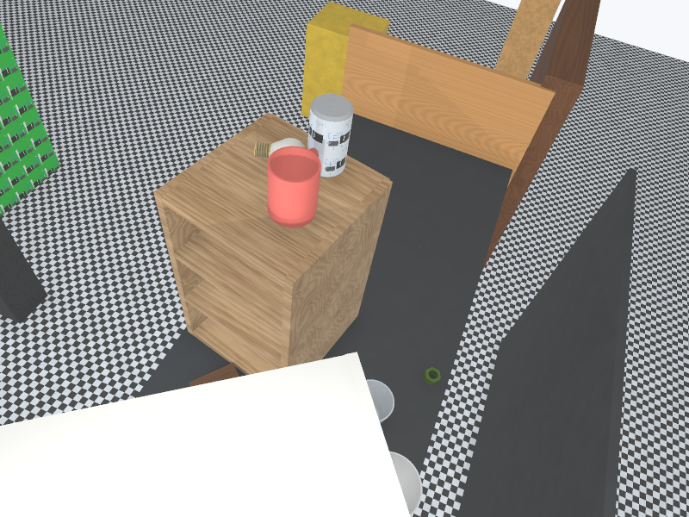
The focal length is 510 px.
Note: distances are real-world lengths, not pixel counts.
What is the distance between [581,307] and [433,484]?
2.989 ft

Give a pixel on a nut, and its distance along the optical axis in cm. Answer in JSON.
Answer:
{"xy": [435, 373], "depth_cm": 113.4}

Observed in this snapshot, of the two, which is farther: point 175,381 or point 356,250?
point 175,381

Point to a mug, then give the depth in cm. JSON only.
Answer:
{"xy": [293, 196], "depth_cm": 73.0}

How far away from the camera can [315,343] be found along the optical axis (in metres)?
1.01

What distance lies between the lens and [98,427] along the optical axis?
0.47 m

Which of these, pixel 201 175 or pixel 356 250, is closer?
pixel 201 175

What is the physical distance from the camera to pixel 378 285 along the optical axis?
4.174ft

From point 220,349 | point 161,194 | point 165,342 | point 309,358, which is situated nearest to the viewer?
point 161,194

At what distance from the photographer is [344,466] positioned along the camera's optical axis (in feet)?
1.56

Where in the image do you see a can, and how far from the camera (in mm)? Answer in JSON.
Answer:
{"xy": [330, 132], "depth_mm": 781}

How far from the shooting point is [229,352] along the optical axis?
1100 mm

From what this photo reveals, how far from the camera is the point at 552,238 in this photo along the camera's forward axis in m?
2.74

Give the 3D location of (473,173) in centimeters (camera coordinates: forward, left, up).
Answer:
(157.0, -39.3, 25.9)

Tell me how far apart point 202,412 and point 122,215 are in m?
2.24

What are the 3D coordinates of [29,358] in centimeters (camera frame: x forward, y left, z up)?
(201.0, 122.9, -38.8)

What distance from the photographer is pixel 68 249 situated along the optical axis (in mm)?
2338

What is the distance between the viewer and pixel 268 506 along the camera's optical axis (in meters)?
0.45

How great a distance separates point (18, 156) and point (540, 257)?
2.56 m

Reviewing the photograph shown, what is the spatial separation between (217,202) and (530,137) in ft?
3.46
